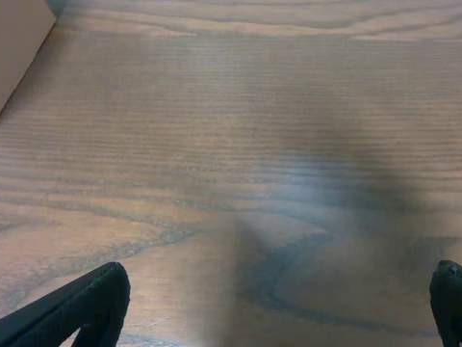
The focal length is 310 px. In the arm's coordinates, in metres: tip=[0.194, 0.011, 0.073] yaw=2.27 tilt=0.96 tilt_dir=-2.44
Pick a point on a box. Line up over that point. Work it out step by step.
Box: pixel (12, 23)
Spot straight below the gripper: (276, 317)
Offset right in the picture ≈ -0.211 m
Offset up in the picture ≈ 0.206 m
Picture right, in the arm's axes = (cos(yaw), sin(yaw)) = (cos(2.27), sin(2.27)) = (-0.644, 0.765)
Picture up, in the arm's axes = (-sin(yaw), cos(yaw)) = (-0.765, -0.644)
Move = offset right · picture right + offset up · picture up = -0.211 · (-0.644, 0.765) + 0.206 · (-0.765, -0.644) = (-0.022, -0.294) m
New position = tip + move = (0.194, 0.011) + (-0.022, -0.294) = (0.172, -0.283) m
Distance to move = √((-0.022)² + (-0.294)²) = 0.295 m
Lined up to begin with (within 0.02 m)? 0.295 ≥ 0.02, so no
